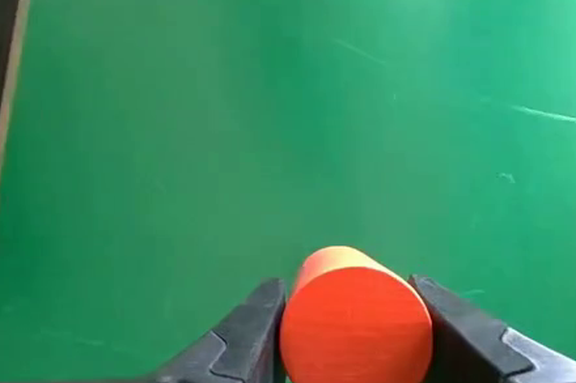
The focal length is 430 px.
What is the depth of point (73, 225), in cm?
17.0
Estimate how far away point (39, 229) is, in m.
0.17
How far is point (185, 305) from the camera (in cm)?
15.6
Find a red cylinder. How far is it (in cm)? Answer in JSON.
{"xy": [355, 330], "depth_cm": 7.9}
